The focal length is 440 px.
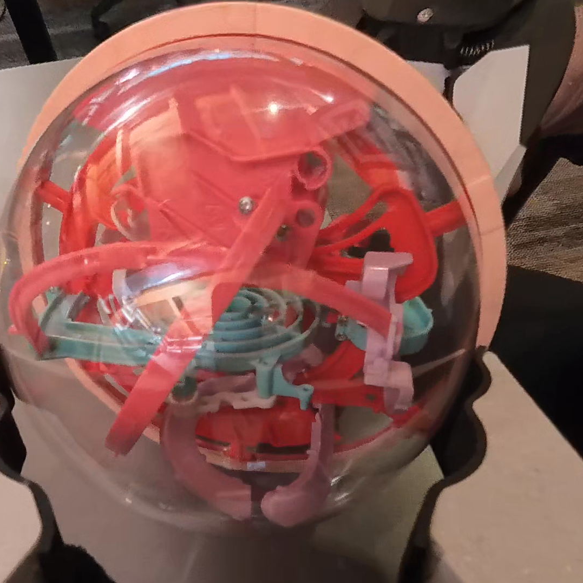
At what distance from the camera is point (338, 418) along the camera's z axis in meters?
0.10

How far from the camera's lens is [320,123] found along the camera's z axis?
107 millimetres

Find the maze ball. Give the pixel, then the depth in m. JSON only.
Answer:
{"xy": [246, 262], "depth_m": 0.094}

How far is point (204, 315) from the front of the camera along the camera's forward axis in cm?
9.0

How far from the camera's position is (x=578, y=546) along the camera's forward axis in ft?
0.22

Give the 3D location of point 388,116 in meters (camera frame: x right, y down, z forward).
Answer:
(0.021, -0.038, 0.112)

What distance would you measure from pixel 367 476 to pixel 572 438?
0.630 ft

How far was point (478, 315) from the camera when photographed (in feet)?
0.39

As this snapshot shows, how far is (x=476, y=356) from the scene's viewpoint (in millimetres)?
118

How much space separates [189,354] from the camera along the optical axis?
0.09 metres

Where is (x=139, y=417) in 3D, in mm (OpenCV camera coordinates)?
(-33, 28, 88)

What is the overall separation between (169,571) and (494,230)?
0.18 metres

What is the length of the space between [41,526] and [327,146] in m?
0.10

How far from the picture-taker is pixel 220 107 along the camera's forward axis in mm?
105
